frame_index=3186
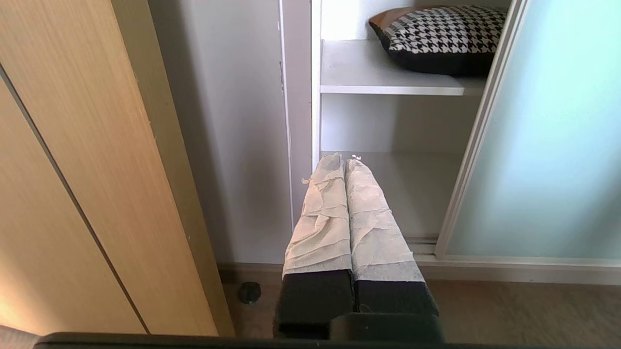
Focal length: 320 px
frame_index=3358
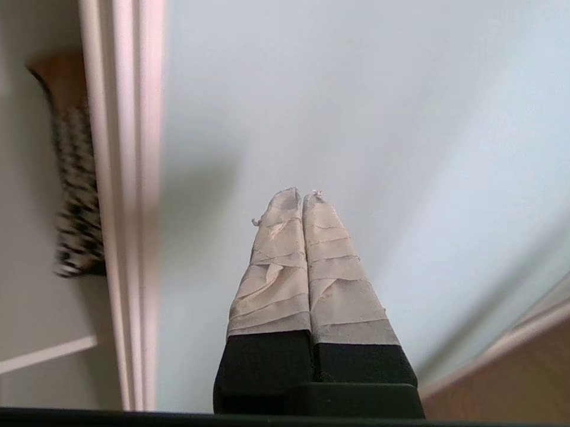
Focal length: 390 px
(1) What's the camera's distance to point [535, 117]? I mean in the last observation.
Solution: 27.5 cm
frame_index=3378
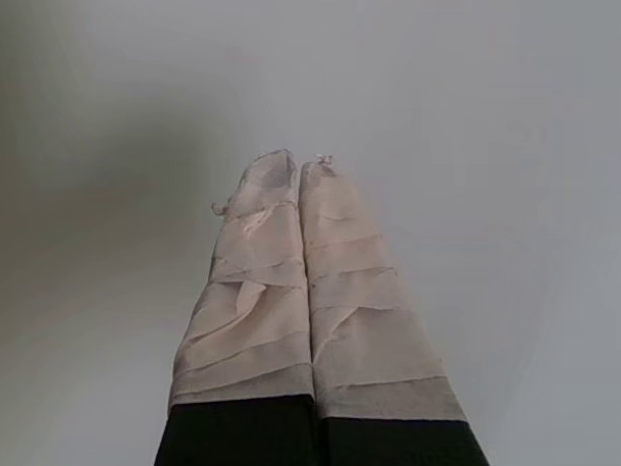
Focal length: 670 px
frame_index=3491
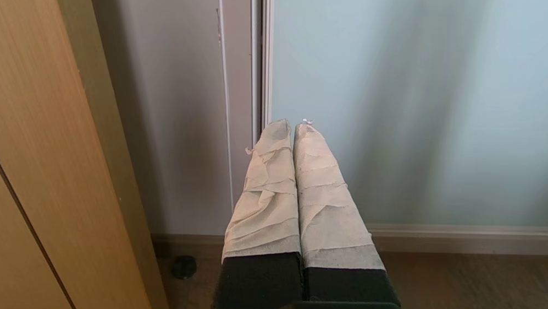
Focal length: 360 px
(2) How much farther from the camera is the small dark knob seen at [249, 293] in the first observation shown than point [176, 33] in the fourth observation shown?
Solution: 25.4 cm
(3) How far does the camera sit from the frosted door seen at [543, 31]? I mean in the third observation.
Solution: 22.2 cm
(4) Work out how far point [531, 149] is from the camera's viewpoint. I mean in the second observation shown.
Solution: 29.8 cm
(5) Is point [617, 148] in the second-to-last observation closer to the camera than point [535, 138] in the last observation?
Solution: yes
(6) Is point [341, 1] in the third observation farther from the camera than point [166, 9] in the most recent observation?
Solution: no
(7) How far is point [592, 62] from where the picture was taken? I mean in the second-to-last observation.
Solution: 23.7 cm
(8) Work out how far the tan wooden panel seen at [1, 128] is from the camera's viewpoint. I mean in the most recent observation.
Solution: 35.8 cm
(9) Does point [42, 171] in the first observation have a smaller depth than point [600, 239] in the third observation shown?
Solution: no
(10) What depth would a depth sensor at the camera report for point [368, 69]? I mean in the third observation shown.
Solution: 20.8 cm
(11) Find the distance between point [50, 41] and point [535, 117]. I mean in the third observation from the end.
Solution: 61.2 cm
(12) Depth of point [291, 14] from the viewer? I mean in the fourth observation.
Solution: 61.2 cm
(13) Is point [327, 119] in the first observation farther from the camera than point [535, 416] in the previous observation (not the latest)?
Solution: yes
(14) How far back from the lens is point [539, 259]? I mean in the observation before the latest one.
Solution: 28.8 cm
